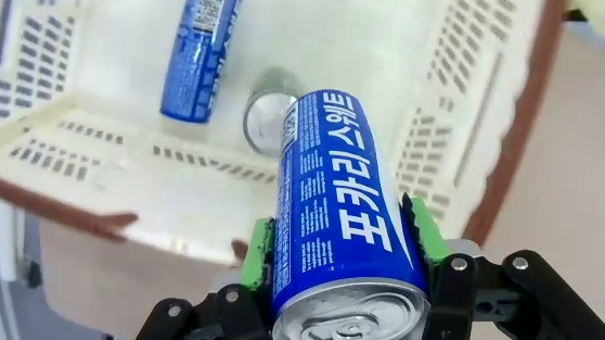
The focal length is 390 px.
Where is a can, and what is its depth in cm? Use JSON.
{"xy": [350, 285], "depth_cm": 9.7}
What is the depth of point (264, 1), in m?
0.37
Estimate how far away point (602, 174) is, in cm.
48.6
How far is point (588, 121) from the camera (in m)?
0.46
